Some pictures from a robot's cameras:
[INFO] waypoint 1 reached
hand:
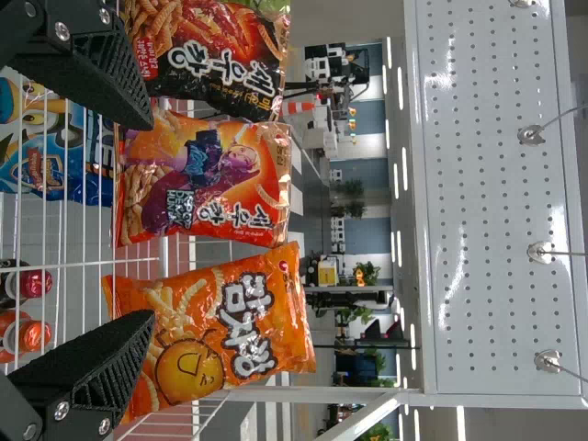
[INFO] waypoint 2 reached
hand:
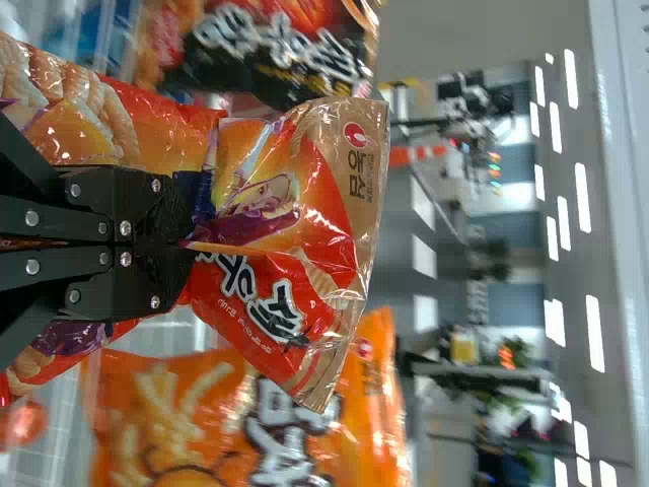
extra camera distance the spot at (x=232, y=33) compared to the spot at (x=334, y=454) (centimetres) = 5
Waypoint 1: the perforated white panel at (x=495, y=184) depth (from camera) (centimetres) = 46
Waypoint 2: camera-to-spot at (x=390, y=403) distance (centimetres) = 30
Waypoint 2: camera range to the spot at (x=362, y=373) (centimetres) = 30
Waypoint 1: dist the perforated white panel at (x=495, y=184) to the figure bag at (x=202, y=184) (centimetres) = 36
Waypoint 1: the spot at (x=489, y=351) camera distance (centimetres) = 44
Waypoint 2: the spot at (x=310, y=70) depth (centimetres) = 34
